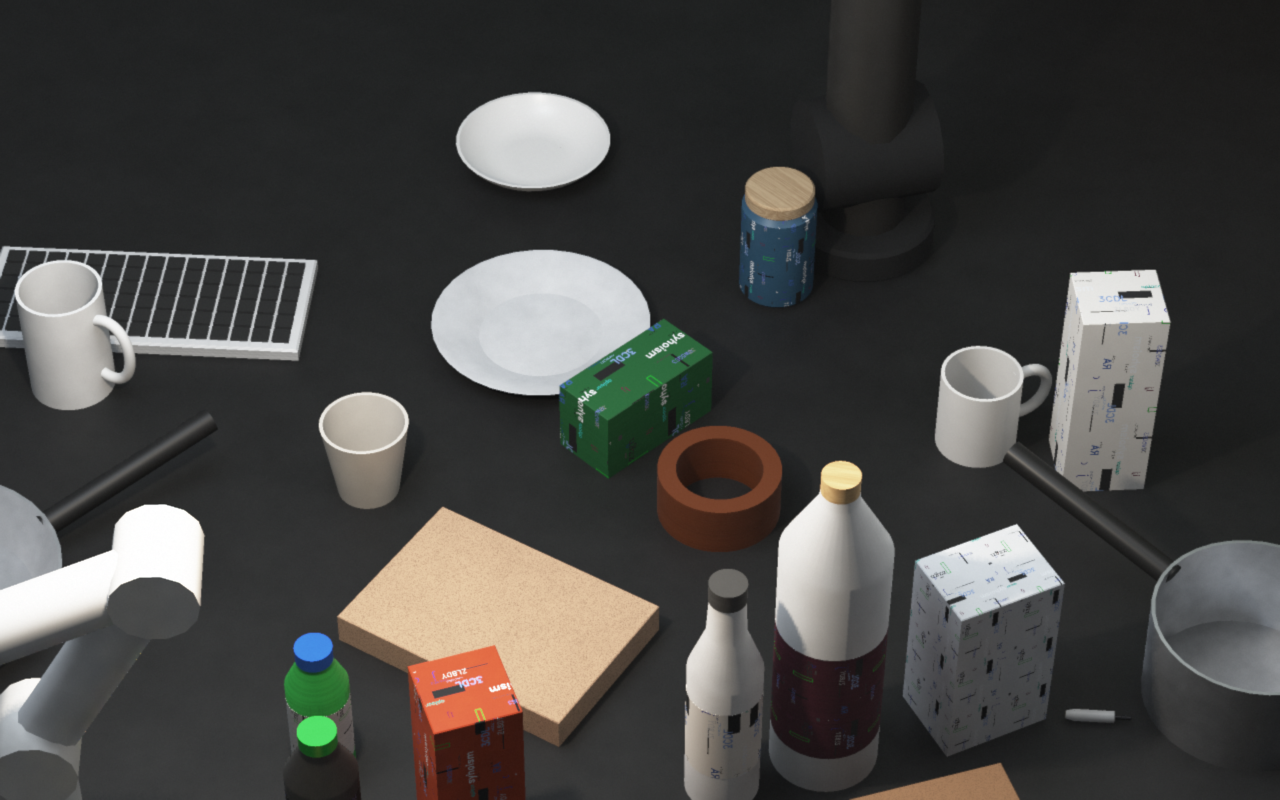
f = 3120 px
What is the distance between the plate at x=535, y=319 and point x=181, y=354, measured point to point? (in m) Number only. 0.33
What's the camera's distance to the plug at x=1094, y=716? (in m) Number only. 2.54
i need the depth for point x=575, y=306
(in m) Number only. 2.91
How far away does the plate at x=535, y=319 sit from the point where this was shot? (in m) Number only. 2.90
